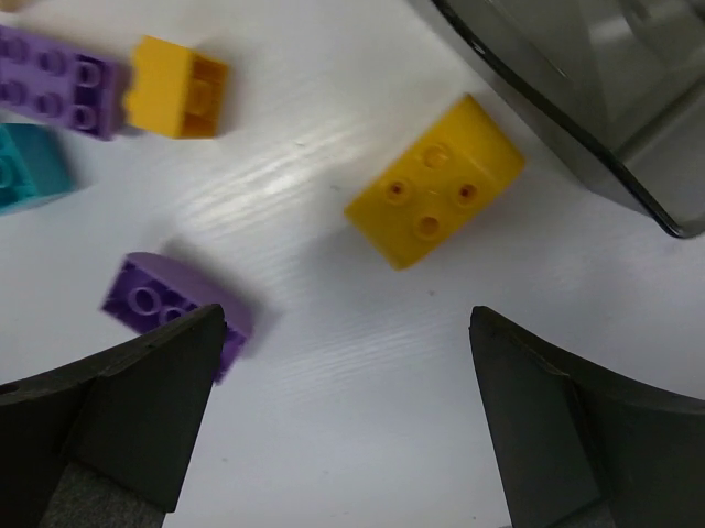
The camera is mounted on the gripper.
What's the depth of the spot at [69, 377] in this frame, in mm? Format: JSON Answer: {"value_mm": 84}
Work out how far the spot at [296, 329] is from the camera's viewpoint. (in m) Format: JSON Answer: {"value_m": 0.207}
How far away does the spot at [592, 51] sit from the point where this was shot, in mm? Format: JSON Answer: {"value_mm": 159}
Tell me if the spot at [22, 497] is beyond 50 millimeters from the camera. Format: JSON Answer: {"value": true}
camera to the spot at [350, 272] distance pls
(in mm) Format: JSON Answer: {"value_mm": 195}
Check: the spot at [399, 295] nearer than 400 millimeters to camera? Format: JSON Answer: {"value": true}
